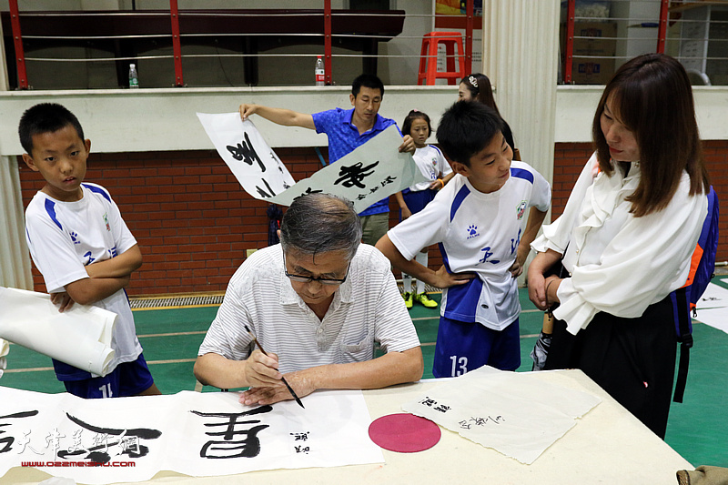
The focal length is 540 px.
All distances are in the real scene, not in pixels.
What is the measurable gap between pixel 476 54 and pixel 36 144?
5.84m

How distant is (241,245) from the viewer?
5188 mm

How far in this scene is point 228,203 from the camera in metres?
5.09

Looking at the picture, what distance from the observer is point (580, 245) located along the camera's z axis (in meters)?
1.71

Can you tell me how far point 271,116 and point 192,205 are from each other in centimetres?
181

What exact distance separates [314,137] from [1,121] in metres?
2.62

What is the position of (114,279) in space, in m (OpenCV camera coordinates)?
(-1.04, 0.16, 2.24)

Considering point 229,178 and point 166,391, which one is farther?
point 229,178

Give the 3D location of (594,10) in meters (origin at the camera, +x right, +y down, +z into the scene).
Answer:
(2.91, -2.93, 6.80)

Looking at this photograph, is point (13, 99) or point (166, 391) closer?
point (166, 391)

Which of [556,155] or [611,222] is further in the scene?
[556,155]

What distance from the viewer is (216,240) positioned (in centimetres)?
514

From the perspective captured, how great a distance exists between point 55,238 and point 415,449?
5.34ft

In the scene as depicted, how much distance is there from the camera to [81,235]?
7.27ft

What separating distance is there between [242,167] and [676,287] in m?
2.29

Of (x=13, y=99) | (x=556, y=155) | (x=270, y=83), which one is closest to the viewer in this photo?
(x=13, y=99)

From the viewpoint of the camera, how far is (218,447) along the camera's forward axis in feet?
4.35

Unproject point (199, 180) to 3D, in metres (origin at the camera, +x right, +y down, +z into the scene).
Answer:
(-1.52, -0.57, 5.00)

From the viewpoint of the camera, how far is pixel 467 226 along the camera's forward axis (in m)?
2.13

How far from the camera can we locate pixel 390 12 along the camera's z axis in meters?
6.00

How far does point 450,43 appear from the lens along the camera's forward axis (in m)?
5.89

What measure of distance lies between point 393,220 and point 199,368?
3.80 meters

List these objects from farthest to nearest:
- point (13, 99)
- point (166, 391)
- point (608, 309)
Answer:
point (13, 99) > point (166, 391) > point (608, 309)
